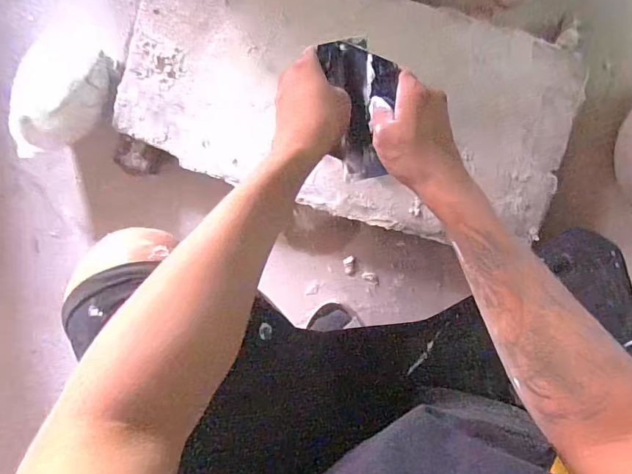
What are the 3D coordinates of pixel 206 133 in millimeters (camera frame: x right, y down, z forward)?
(-145, -142, 612)

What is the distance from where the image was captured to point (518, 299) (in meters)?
0.316

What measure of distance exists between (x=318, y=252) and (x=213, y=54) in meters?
0.311

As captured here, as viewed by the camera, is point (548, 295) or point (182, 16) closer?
point (548, 295)

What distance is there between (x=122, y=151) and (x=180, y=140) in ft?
0.288

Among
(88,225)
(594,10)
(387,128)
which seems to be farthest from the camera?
(88,225)

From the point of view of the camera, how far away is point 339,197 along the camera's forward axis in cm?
61.0

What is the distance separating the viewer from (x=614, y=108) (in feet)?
1.949

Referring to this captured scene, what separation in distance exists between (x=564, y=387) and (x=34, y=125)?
64.5cm

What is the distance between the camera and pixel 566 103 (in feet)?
1.826

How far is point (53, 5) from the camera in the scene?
642 mm

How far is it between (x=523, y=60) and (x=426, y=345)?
1.355ft

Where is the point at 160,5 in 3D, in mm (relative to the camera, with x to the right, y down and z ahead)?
(-201, -308, 599)

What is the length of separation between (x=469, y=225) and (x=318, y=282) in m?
0.366

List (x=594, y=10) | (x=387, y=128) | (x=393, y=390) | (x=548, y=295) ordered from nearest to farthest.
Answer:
(x=548, y=295), (x=387, y=128), (x=393, y=390), (x=594, y=10)

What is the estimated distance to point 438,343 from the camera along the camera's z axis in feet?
1.488

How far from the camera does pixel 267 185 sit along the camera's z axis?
34.4 cm

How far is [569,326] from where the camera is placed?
30.2 cm

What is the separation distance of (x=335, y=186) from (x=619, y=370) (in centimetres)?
41.0

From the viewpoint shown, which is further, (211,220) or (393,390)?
(393,390)

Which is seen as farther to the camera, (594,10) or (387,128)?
(594,10)

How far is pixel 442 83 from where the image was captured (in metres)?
0.580

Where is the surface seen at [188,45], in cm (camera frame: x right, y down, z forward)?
(-16.6, -25.8, 60.2)
